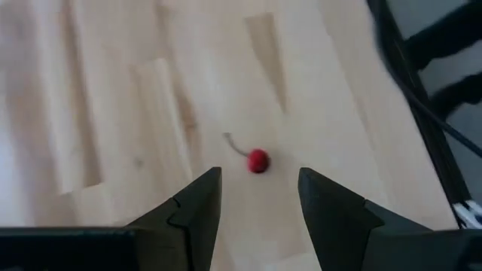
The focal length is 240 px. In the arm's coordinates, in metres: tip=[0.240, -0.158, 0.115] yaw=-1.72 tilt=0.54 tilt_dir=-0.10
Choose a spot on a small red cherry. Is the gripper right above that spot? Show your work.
Small red cherry: at (257, 159)
Going straight down, the gripper lands at: (258, 183)
Error right in the image ≈ 0.000 m
Error up in the image ≈ 0.021 m
Image right, in the arm's axes = (cos(yaw), sin(yaw)) = (cos(-1.72), sin(-1.72)) = (-0.149, -0.989)
Image up, in the arm's axes = (-sin(yaw), cos(yaw)) = (0.989, -0.149)
Move = error right * image right + error up * image up = 0.000 * (-0.149, -0.989) + 0.021 * (0.989, -0.149) = (0.021, -0.003) m
Target = tip + move = (0.240, -0.158) + (0.021, -0.003) = (0.261, -0.161) m
Length of the move = sqrt(0.021^2 + (-0.003)^2) = 0.021 m
Lined up (within 0.02 m)? 0.021 >= 0.02, so no
